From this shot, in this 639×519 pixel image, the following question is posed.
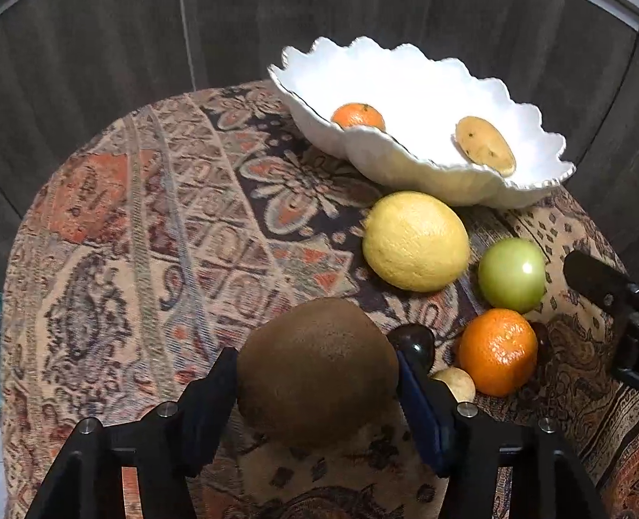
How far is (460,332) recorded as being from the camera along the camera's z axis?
15.7cm

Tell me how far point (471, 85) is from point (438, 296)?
293 millimetres

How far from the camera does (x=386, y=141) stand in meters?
0.145

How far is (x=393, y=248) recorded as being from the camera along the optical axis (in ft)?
0.468

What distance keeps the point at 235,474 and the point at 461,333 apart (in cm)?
14.6

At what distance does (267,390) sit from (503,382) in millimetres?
113

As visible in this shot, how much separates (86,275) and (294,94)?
18.8cm

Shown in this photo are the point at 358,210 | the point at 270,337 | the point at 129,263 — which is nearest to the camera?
the point at 270,337

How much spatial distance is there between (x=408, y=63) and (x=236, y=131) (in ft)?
0.768

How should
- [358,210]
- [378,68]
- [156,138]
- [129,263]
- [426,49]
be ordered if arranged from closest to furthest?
[129,263] < [358,210] < [156,138] < [378,68] < [426,49]

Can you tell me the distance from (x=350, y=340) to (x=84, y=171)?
31.4 centimetres

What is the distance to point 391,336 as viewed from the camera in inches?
5.52

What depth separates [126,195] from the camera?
205 mm

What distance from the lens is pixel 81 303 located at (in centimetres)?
14.7

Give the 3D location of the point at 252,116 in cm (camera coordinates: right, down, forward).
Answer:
(-6.9, -15.2, 27.9)

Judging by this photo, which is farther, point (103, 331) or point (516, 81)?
point (516, 81)

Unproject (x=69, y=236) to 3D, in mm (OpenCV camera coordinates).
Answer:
(-207, -24, 177)

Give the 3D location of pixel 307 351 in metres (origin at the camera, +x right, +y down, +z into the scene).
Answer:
(-0.004, 0.029, 0.091)

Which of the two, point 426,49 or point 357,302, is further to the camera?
point 426,49

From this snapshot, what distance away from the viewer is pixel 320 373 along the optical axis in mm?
88

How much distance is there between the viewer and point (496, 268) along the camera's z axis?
149mm

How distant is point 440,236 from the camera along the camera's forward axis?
14.0cm

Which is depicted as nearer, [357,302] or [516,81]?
[357,302]
